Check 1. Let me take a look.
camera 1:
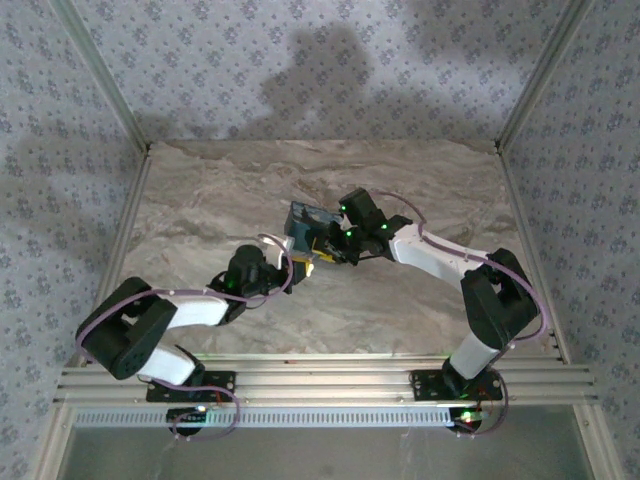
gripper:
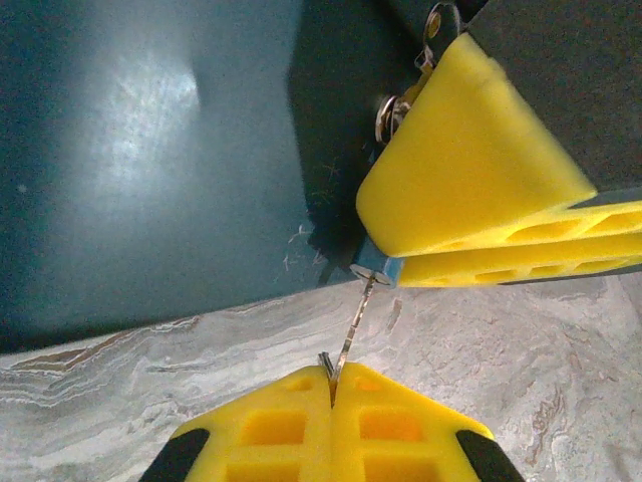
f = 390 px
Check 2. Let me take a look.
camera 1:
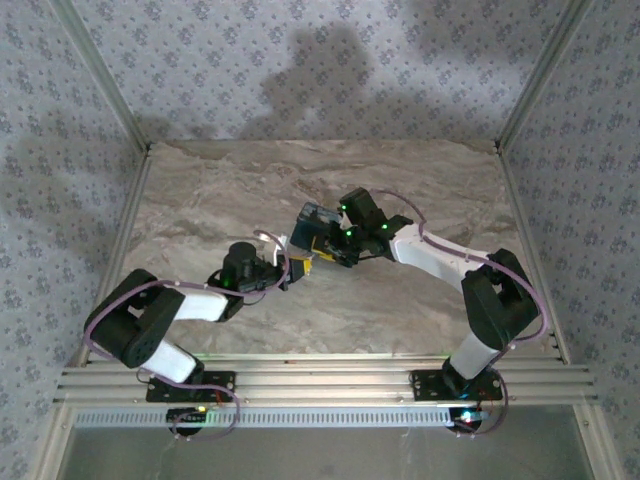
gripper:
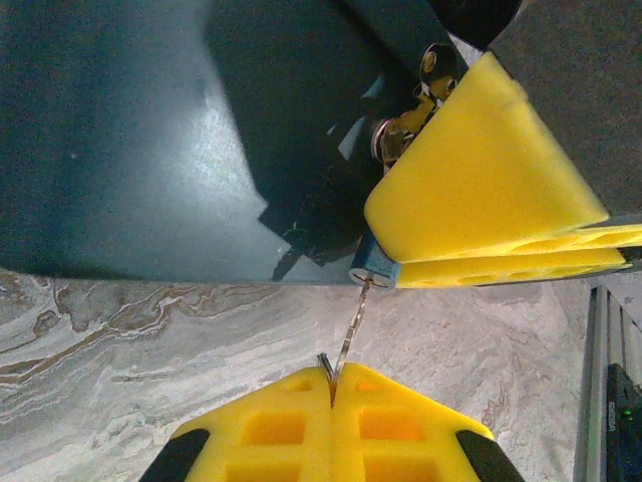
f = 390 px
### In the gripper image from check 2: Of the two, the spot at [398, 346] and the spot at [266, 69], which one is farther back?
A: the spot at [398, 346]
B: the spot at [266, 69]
A

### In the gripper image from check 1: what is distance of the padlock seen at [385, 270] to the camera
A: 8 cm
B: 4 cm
A

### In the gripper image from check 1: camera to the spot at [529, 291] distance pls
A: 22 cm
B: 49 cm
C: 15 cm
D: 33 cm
D

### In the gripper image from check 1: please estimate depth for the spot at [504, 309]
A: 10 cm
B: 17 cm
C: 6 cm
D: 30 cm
D

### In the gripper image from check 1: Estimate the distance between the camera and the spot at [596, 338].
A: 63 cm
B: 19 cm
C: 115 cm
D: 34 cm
D

